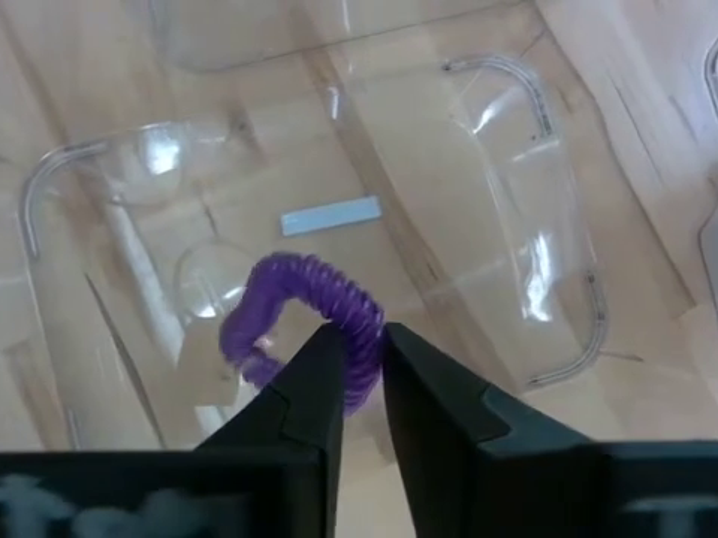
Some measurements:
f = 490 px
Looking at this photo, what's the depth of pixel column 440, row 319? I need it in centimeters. about 21.0 centimeters
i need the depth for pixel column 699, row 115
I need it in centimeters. about 23.3 centimeters
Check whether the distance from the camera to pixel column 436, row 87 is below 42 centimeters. yes
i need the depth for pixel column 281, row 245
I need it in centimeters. about 20.4 centimeters
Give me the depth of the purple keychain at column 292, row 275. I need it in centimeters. about 11.1 centimeters
